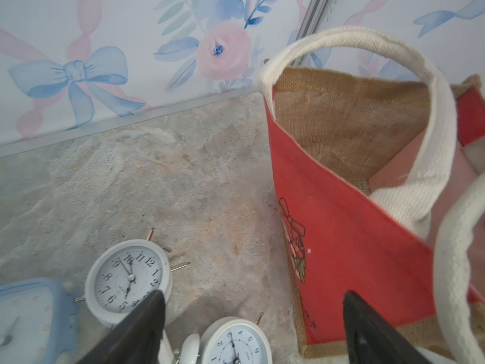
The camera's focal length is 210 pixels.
- If the blue square alarm clock at 18,326 were slid left in the camera's view with the gripper held still, would the two get closer?
1) yes
2) no
- 2
- With the camera looking straight north, which compass direction, west or east, leads from the white round clock at 131,270 toward the blue square alarm clock at 18,326?
1) west
2) east
- 1
